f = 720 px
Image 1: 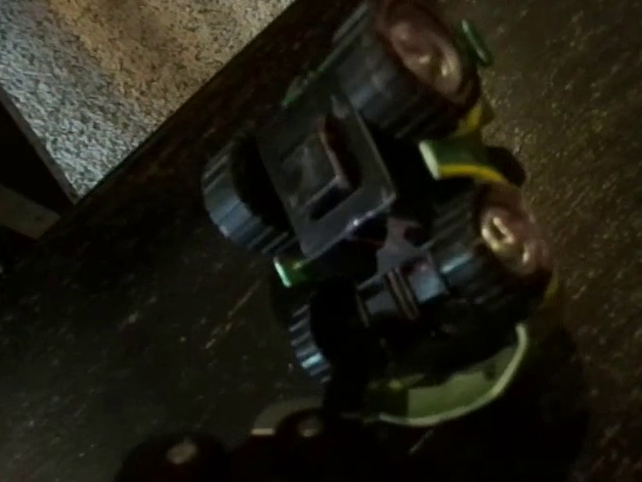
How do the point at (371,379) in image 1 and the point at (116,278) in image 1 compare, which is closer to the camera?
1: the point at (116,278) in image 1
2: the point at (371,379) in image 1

2: the point at (371,379) in image 1

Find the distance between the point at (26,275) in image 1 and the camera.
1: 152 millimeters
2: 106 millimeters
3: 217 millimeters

3: 217 millimeters

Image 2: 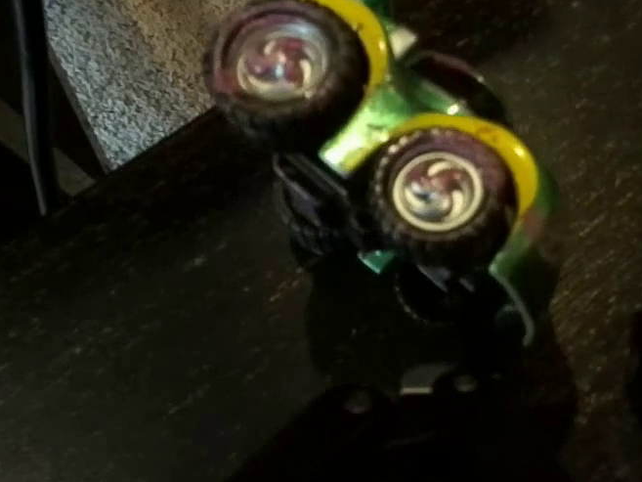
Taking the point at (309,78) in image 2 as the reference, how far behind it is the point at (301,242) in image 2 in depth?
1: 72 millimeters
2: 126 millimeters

1: 72 millimeters

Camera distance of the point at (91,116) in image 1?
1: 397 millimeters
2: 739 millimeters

2: 739 millimeters

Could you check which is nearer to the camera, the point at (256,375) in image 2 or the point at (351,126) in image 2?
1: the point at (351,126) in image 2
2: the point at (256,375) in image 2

1: the point at (351,126) in image 2

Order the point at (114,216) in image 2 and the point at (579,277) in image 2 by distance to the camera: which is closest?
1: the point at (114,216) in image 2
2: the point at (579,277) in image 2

2: the point at (579,277) in image 2

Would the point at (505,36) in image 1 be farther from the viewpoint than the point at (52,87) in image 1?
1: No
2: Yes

1: No

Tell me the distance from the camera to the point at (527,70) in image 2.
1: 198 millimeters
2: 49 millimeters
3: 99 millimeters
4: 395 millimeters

1: 198 millimeters

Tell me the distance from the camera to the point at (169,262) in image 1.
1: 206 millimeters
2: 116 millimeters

1: 206 millimeters

